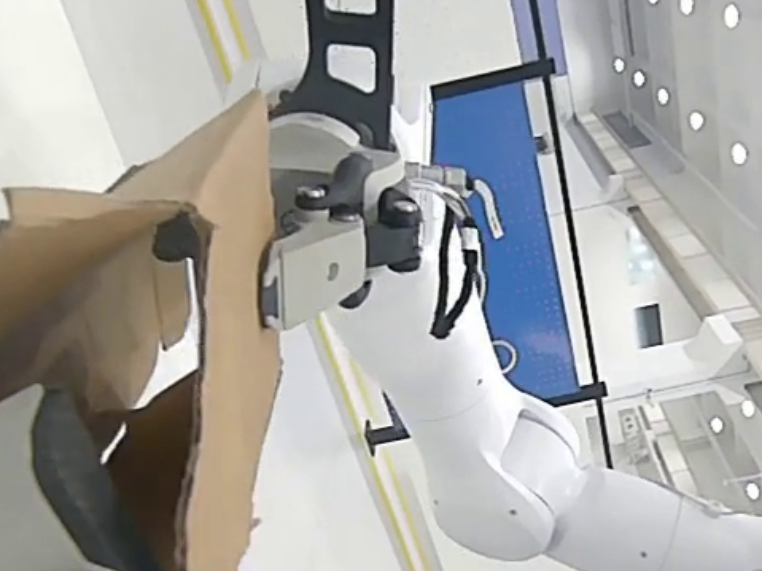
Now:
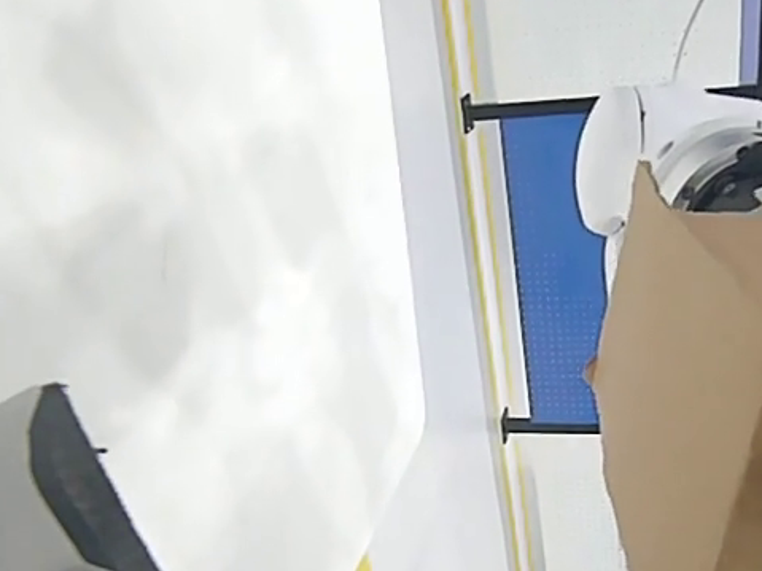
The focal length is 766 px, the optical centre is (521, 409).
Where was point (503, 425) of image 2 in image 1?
[367, 438]
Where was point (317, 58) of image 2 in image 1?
out of view
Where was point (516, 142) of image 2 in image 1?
hidden
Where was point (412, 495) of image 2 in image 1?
[285, 528]
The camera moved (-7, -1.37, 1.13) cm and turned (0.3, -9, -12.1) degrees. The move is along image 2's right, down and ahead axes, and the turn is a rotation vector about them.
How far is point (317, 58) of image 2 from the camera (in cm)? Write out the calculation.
In image 1: out of view, so can't triangulate
Estimated depth ≈ 49.6 cm
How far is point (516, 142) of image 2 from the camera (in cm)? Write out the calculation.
In image 1: hidden, so can't triangulate
Estimated depth ≈ 299.8 cm
